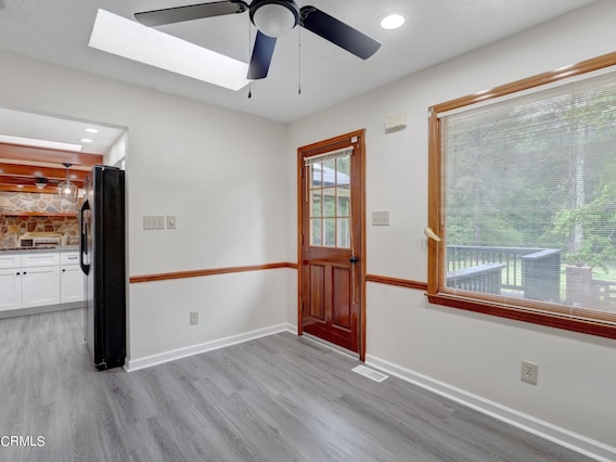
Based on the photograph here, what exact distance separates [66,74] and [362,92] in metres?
2.42

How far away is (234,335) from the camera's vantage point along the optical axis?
3.40 m

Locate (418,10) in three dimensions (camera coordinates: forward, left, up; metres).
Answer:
(1.83, -0.61, 1.24)

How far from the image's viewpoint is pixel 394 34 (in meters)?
2.06

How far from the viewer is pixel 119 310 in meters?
2.76

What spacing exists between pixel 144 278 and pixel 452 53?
302cm

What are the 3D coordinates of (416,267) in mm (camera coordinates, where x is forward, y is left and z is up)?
(2607, -864, -290)

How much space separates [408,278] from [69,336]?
12.3ft

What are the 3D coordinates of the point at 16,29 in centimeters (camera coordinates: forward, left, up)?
(191, 180, 124)

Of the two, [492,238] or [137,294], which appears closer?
[492,238]

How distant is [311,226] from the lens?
358 cm

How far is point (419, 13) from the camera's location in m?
1.86

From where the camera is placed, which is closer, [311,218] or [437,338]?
[437,338]

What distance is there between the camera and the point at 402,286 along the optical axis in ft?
8.87

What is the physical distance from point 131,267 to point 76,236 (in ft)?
14.7

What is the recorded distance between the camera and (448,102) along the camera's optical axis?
94.5 inches

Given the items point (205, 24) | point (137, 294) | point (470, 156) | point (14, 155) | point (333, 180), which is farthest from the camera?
point (14, 155)

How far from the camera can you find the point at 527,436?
1.98m

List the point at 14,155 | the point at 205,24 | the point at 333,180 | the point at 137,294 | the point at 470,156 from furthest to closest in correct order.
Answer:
the point at 14,155 > the point at 333,180 > the point at 137,294 > the point at 470,156 > the point at 205,24

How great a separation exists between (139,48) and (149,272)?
1.80m

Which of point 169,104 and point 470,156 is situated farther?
point 169,104

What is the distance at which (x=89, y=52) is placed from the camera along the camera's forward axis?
2183mm

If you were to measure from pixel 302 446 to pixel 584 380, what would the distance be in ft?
5.34
